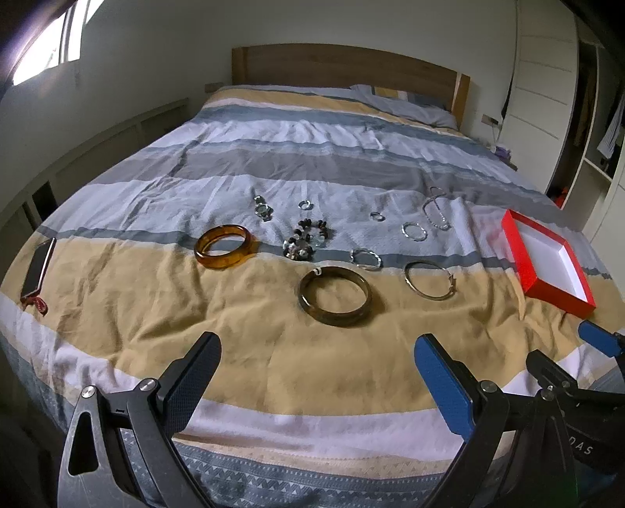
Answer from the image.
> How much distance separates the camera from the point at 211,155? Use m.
0.516 metres
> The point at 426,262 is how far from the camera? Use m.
0.291 metres
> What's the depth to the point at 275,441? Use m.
0.139 metres
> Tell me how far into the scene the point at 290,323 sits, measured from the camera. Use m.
0.214 metres
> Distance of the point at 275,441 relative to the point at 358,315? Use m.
0.131 metres
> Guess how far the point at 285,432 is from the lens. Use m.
0.146 metres
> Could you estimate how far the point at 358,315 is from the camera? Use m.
0.217 metres
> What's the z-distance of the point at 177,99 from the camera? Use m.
1.347 metres
